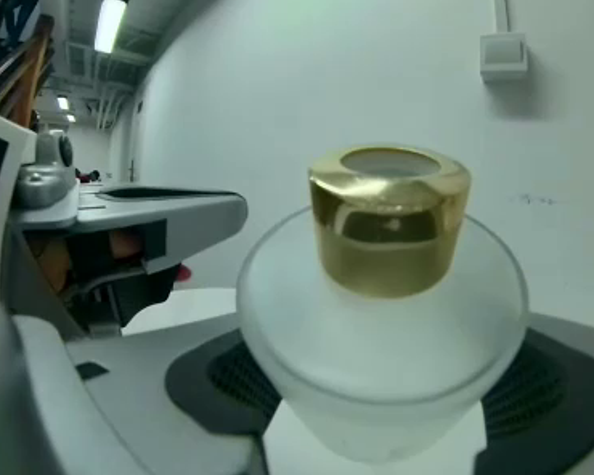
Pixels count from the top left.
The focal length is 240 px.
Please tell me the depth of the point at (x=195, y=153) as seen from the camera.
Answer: ~124 centimeters
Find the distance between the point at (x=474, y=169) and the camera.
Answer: ~36 centimeters
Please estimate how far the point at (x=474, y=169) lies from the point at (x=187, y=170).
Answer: ~139 centimeters
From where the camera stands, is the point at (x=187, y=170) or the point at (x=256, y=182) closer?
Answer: the point at (x=256, y=182)
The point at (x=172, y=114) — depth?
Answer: ~152 centimeters
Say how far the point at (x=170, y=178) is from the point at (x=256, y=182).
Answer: ~101 centimeters
